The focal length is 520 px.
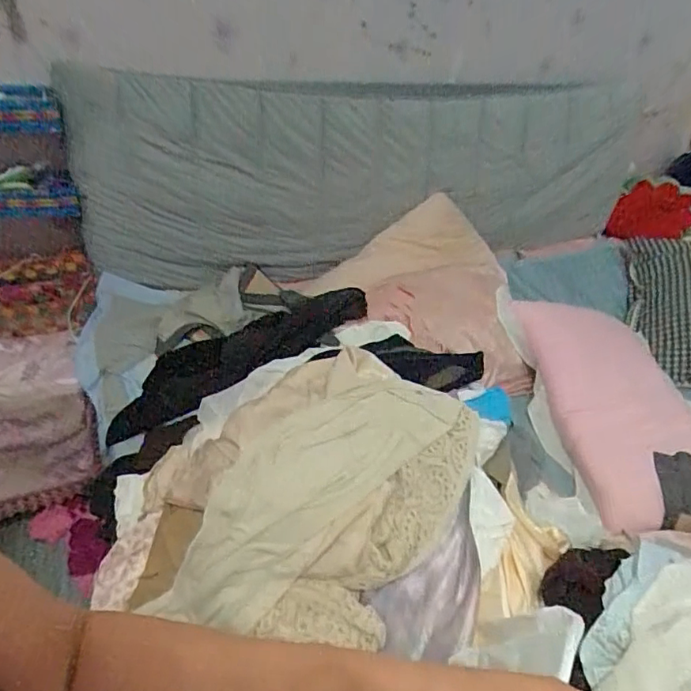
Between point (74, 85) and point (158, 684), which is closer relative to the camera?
point (158, 684)

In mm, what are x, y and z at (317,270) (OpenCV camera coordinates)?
(-87, -233, 1614)

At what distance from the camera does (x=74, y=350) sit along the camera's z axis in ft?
4.200

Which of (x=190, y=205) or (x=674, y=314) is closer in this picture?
(x=190, y=205)

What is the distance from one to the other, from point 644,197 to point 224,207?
1578 mm

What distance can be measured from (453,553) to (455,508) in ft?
0.223

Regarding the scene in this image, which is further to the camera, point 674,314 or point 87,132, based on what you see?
point 674,314

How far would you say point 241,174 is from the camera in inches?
53.44

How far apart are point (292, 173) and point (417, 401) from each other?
0.832 m

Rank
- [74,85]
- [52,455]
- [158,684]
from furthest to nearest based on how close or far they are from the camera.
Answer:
[52,455]
[74,85]
[158,684]

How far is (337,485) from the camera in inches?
29.92

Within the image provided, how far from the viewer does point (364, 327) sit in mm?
1218

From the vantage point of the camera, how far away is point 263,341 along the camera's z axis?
1.267 metres

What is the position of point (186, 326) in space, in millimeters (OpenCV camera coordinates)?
(-386, -45, 1263)

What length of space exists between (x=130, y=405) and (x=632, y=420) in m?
1.137

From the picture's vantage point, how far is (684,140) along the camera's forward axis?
2133mm

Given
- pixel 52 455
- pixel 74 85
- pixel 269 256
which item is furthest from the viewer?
pixel 269 256

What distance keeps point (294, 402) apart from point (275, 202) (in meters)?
0.775

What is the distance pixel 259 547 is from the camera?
0.731 m

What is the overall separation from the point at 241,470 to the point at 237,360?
448 millimetres

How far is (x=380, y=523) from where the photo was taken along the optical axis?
2.451 ft

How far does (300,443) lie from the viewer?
0.795 meters

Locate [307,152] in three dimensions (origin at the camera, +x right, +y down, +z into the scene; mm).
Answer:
(-102, -525, 1414)
